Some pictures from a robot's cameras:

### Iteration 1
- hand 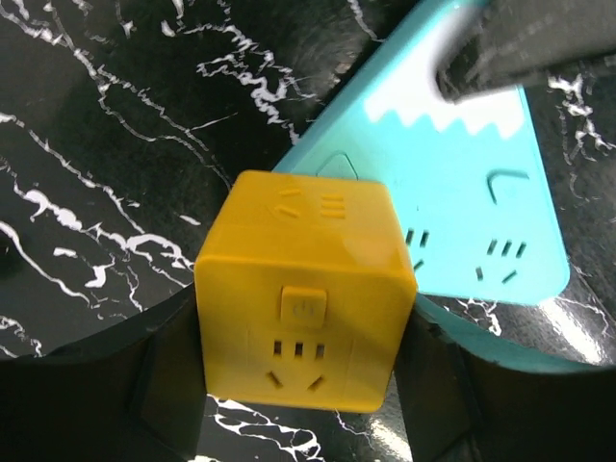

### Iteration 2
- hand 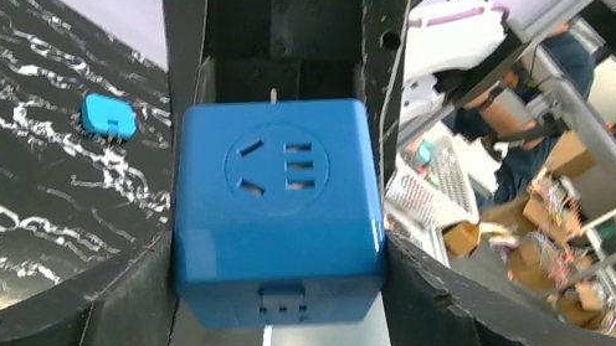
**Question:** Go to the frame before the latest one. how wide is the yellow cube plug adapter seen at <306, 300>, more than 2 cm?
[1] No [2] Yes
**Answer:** [2] Yes

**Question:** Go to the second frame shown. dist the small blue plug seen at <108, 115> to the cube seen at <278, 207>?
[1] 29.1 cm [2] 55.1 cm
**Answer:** [2] 55.1 cm

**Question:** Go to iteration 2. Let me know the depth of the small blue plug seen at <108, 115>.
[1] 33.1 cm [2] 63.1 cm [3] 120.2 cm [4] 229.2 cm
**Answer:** [2] 63.1 cm

